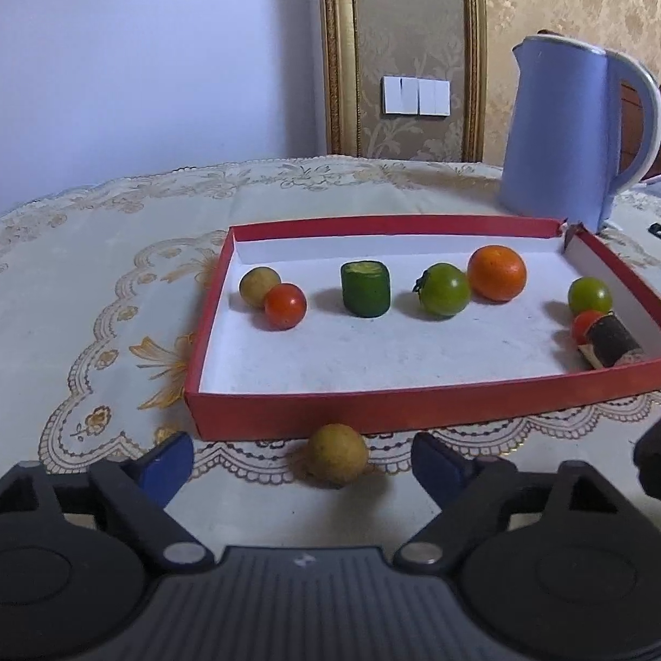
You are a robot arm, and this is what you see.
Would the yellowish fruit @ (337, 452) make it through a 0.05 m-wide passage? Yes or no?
Yes
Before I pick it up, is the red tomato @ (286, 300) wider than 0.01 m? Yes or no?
Yes
